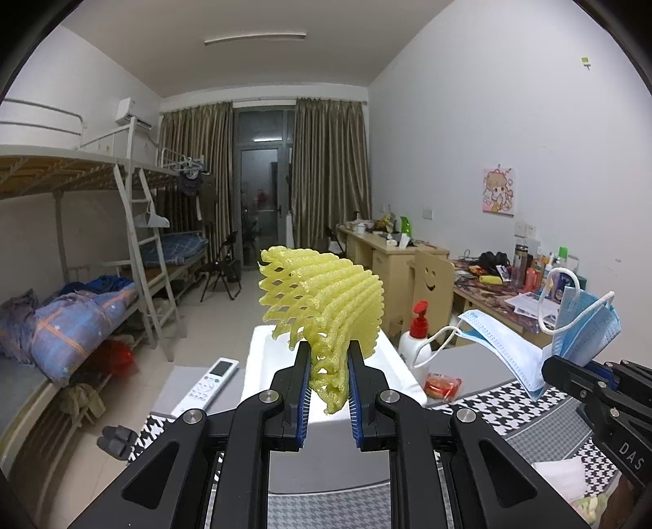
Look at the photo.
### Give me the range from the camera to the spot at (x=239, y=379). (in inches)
17.9 inches or so.

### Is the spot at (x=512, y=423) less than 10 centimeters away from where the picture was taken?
No

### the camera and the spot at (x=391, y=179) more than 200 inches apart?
No

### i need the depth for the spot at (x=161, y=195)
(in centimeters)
The camera is 312.5 centimeters from the spot at (x=161, y=195).

